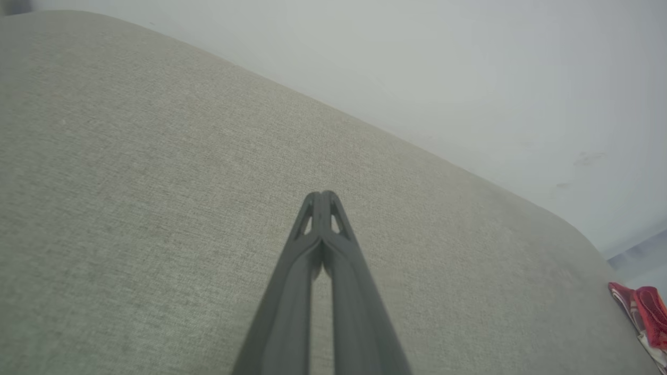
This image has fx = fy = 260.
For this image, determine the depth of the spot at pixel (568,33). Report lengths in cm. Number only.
49.1
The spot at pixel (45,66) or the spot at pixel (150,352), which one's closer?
spot at pixel (150,352)
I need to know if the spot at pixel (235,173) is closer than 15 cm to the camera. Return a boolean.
false
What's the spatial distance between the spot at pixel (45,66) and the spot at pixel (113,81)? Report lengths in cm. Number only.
5.8
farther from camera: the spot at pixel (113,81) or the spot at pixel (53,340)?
spot at pixel (113,81)
